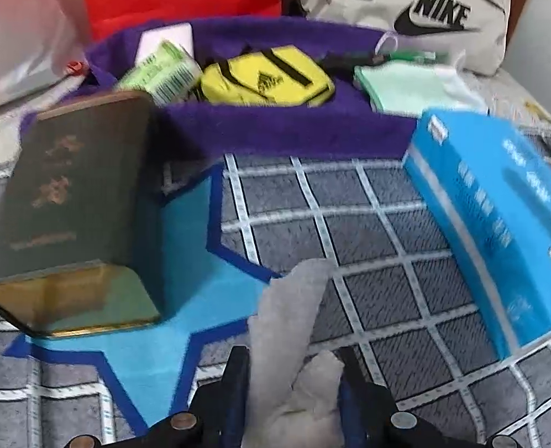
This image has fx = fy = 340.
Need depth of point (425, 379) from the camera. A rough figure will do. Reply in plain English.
From the viewpoint of this photo, point (425, 379) is 14 cm away.
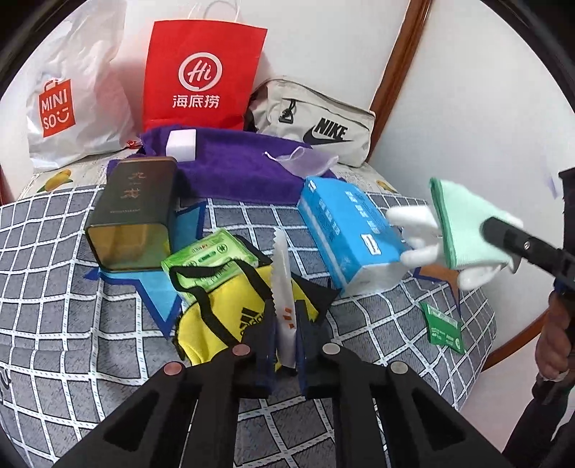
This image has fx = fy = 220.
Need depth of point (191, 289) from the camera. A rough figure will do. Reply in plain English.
From the viewpoint of this photo, point (191, 289) is 15 cm away.
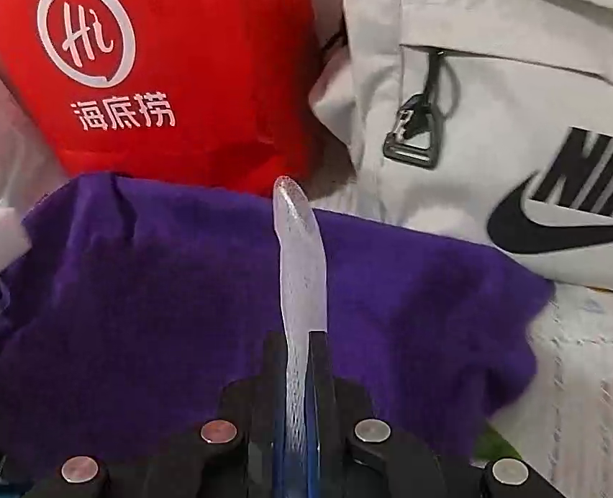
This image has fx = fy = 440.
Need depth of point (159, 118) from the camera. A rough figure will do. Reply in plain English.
From the viewpoint of this photo, point (159, 118) is 28 cm away.
